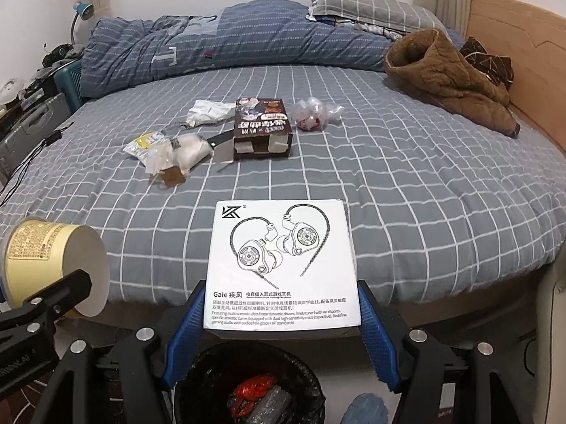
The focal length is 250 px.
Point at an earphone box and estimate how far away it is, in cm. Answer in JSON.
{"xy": [281, 276], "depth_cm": 11.1}
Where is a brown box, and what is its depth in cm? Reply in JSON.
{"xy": [261, 122], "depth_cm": 37.9}
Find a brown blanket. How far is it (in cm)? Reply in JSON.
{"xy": [423, 62], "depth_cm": 53.6}
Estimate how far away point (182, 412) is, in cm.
34.7
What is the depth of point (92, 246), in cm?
14.1
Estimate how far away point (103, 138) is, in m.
0.50
